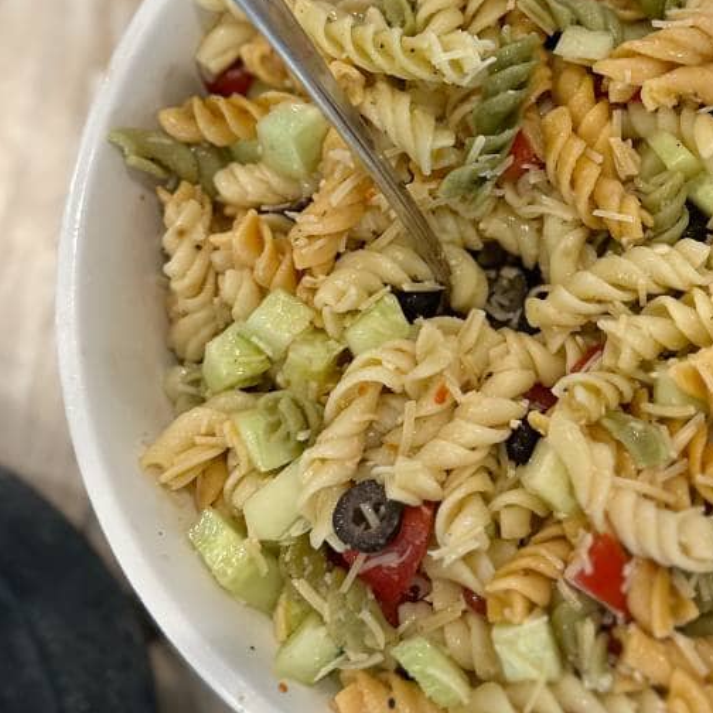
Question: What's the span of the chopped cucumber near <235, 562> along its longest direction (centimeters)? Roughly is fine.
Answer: 3cm end to end.

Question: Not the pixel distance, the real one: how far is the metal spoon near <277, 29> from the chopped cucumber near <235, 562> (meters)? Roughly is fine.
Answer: Just about 0.13m.

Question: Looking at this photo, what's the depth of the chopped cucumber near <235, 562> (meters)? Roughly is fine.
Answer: Somewhere near 0.48m.

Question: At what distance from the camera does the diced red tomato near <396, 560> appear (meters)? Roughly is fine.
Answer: It's 0.47m away.

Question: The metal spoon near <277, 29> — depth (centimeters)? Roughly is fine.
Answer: Its depth is about 43cm.

